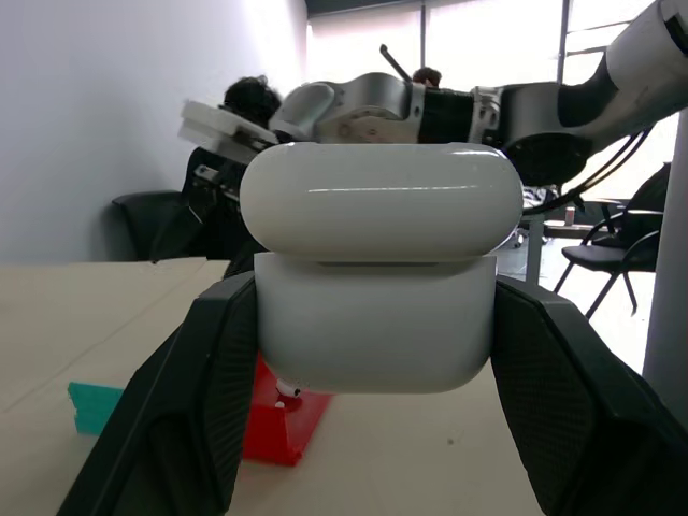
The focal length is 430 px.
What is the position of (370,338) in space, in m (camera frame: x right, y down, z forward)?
(0.005, 0.016, 0.086)

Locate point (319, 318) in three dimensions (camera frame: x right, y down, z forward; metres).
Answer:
(-0.005, 0.012, 0.087)

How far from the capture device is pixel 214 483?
6.6 centimetres

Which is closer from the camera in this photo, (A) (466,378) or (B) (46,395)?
(A) (466,378)

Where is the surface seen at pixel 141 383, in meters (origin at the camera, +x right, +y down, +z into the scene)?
(-0.031, 0.019, 0.064)

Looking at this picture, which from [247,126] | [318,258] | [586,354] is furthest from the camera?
[247,126]

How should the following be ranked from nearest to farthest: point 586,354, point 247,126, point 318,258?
point 586,354
point 318,258
point 247,126

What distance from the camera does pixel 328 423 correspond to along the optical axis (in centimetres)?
30.9

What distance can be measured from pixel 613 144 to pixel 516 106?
81 mm

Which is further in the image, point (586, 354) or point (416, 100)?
point (416, 100)

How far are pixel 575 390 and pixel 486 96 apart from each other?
32.2 cm

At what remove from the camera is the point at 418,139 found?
1.121 feet

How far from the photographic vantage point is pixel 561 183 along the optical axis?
1.171 ft

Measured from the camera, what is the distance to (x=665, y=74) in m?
0.270

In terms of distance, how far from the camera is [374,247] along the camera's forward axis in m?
0.081

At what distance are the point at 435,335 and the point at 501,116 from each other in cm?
29.8

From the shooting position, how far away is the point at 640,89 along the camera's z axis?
0.284 m

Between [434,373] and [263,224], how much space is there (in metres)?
0.045

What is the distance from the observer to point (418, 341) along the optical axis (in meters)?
0.085

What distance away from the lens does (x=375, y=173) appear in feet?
0.263

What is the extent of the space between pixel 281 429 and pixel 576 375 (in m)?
0.222

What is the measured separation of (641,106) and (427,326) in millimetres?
304

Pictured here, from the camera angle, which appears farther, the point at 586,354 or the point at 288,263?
the point at 288,263
